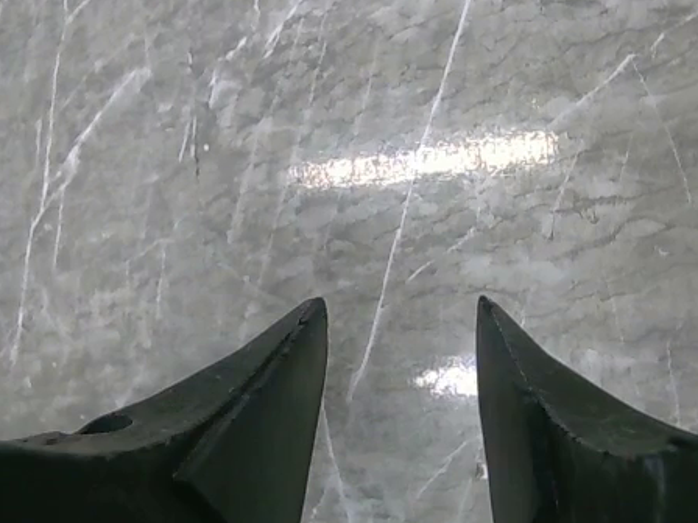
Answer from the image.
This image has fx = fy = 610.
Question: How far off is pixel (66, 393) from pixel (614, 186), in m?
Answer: My estimate is 0.397m.

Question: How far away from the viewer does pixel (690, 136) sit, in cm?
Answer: Pixel (690, 136) sits about 24.2cm away.

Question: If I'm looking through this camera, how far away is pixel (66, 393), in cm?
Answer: Somewhere near 46.2cm.

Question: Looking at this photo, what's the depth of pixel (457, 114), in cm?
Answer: Pixel (457, 114) sits about 29.6cm away.

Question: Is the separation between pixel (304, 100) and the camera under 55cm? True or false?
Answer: True

